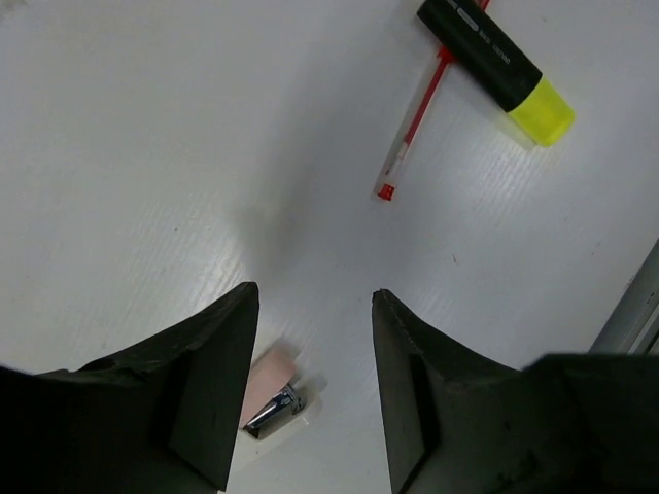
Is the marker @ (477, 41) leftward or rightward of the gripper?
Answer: right
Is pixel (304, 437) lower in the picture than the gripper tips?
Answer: yes
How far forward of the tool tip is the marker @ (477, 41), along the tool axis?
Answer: around 133 mm
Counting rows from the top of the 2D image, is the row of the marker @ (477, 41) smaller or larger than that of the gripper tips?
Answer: smaller
